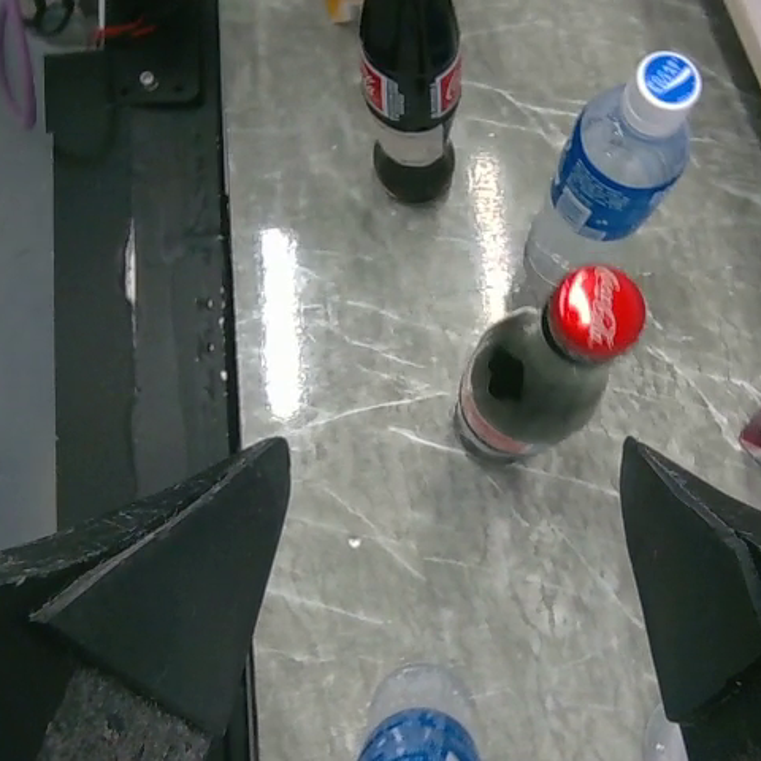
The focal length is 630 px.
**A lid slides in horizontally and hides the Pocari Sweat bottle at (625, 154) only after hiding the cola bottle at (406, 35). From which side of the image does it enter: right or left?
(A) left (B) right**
A

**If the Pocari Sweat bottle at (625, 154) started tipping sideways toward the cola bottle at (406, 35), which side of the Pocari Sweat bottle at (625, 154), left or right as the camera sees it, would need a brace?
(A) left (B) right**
A

